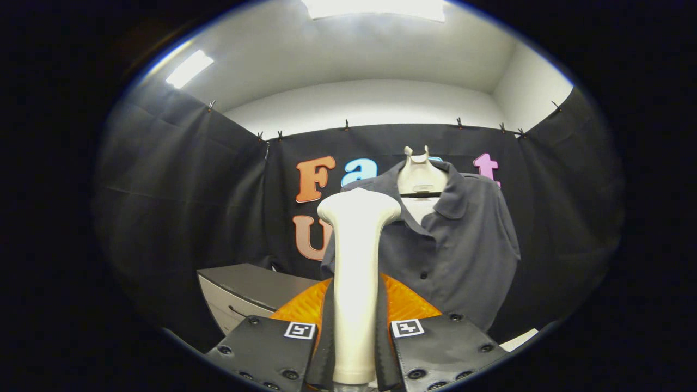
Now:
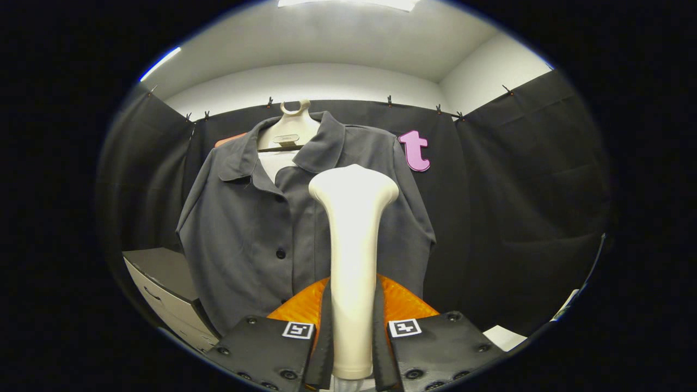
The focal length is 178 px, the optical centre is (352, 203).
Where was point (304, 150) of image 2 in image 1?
[442, 200]
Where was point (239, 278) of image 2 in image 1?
hidden
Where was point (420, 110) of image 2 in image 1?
[486, 130]
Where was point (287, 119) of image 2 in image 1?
[414, 166]
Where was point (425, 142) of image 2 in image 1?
[495, 165]
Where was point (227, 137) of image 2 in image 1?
[310, 158]
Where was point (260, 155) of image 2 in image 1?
[404, 201]
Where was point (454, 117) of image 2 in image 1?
[516, 135]
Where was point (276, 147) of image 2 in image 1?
[413, 193]
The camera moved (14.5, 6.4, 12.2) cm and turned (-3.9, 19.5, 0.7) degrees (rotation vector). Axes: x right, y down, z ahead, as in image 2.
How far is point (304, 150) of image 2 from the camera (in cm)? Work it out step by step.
Match in image 1: (442, 200)
Lens distortion: too large to triangulate
Estimated depth ≈ 27.5 cm
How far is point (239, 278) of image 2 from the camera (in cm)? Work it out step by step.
Match in image 1: hidden, so can't triangulate
Estimated depth ≈ 23.1 cm
